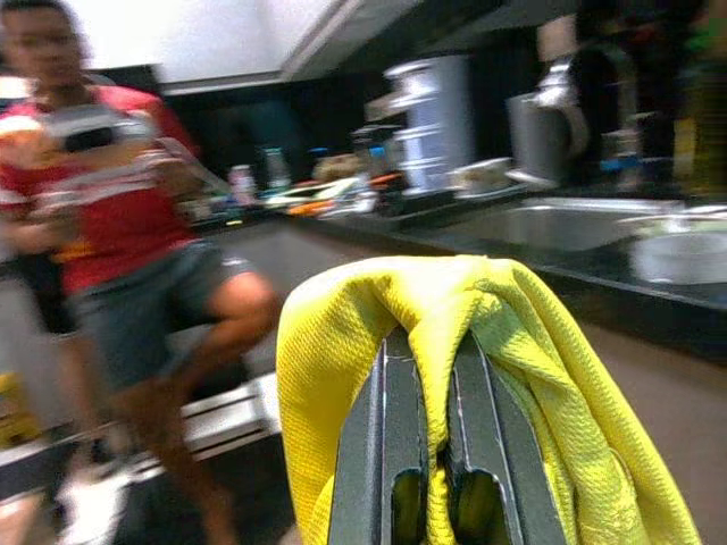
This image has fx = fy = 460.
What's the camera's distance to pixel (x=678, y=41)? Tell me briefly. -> 84.7 cm or so.
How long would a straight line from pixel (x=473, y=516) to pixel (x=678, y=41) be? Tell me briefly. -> Estimated: 105.5 cm.
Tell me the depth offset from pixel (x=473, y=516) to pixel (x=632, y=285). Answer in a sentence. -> Pixel (x=632, y=285) sits 41.1 cm further back.
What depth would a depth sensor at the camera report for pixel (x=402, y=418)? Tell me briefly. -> 7.5 cm or so.
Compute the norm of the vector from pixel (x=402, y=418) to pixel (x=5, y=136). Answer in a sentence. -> They're about 124.9 cm apart.
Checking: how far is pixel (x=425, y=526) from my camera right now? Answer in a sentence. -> That's 7.2 cm.
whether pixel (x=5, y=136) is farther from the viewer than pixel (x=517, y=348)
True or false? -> true
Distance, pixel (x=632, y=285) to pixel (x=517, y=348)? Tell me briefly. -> About 45.2 cm apart.
